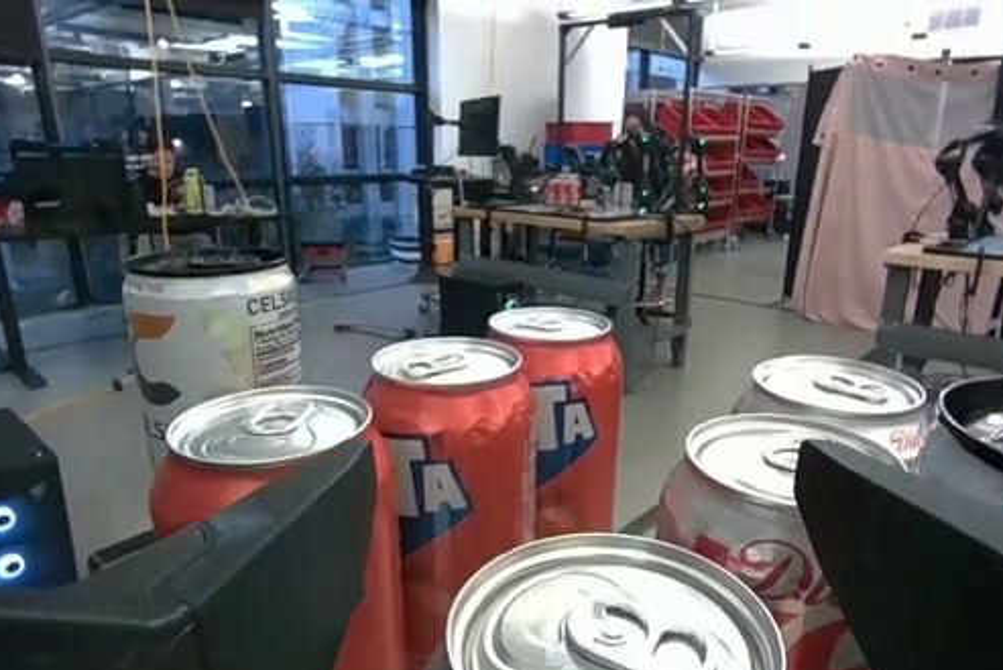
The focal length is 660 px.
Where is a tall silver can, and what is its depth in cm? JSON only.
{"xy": [611, 638], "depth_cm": 10.2}
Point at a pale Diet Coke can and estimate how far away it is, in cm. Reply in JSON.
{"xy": [729, 510], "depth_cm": 15.1}
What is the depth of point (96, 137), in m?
3.644
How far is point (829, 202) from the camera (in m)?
4.091
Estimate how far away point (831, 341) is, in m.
3.901
